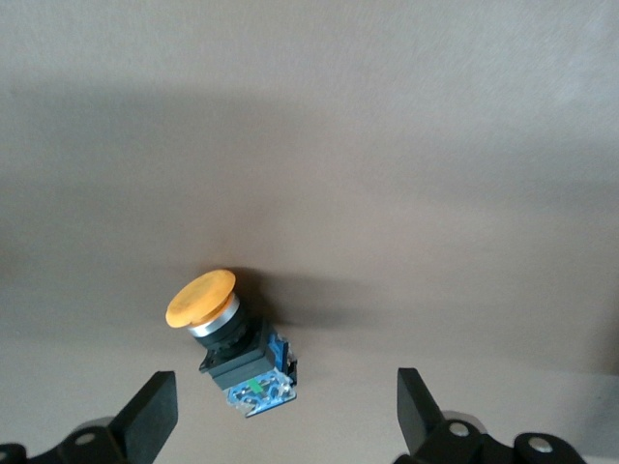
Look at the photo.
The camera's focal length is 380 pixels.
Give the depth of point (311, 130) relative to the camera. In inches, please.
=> 6.9 inches.
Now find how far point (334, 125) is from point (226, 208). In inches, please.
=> 2.6 inches.
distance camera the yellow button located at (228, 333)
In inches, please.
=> 7.4 inches.
